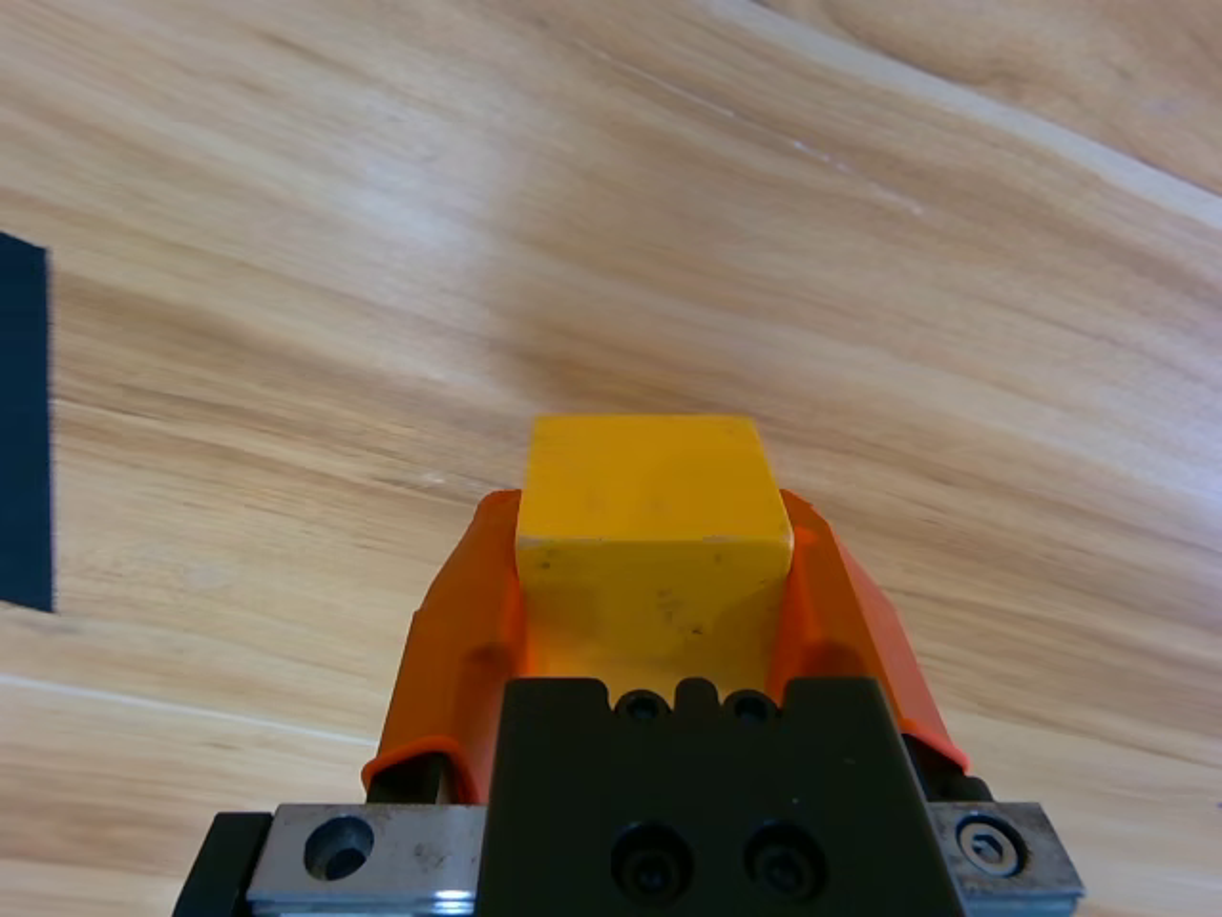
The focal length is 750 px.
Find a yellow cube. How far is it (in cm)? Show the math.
Position in the image: (652, 526)
Opposite edges: (516, 554), (793, 554)
Size in the image = 793 - 516 = 277 px
Actual size ≈ 4.1 cm
Distance from the camera = focal length · actual size / size in the image = 750 · 4.1 / 277 = 11.1 cm
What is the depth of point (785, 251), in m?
0.160
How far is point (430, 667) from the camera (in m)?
0.098
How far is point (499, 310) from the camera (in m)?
0.163
